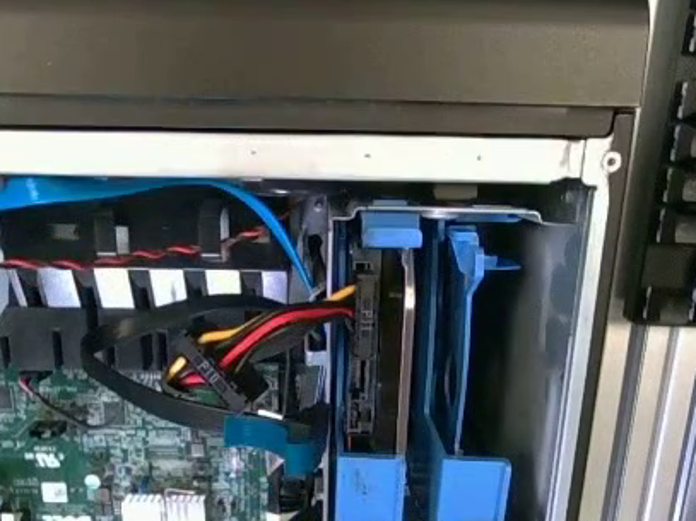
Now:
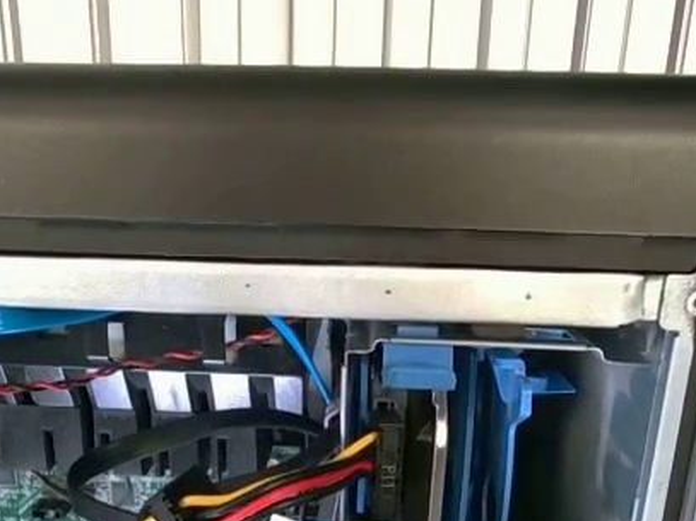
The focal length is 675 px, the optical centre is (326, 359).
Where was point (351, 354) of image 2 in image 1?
[335, 220]
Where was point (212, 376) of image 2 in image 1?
[207, 272]
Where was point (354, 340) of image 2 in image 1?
[336, 214]
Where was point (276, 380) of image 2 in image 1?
[263, 274]
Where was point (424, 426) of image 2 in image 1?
[395, 286]
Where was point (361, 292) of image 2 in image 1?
[345, 157]
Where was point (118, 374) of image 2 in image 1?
[123, 272]
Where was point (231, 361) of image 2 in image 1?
[225, 257]
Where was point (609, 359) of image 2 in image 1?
[545, 220]
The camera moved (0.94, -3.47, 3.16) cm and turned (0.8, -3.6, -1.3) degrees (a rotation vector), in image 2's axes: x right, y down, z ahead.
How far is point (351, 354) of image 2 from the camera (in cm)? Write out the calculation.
Same point in image 1: (335, 220)
Lens distortion: small
Without the rotation = (335, 220) rotated by (-0.8, 3.6, 1.3) degrees = (380, 230)
Shift in y = 230 - 354 = -124 px
Pixels from centre = 230 - 359 = -129 px
Depth = (focal length · move down - pixels from centre · move ahead) / shift = (675 · (-3.47) - (-129) · 3.16) / (-124) = (-2342.25 - (-407.64)) / (-124) = -1934.61 / (-124) = 15.6 cm
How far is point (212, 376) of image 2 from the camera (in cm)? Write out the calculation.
Same point in image 1: (207, 272)
Lens distortion: small
Without the rotation = (207, 272) rotated by (-0.8, 3.6, 1.3) degrees = (252, 280)
Shift in y = 280 - 376 = -96 px
Pixels from centre = 280 - 359 = -79 px
Depth = (focal length · move down - pixels from centre · move ahead) / shift = (675 · (-3.47) - (-79) · 3.16) / (-96) = (-2342.25 - (-249.64)) / (-96) = -2092.61 / (-96) = 21.8 cm
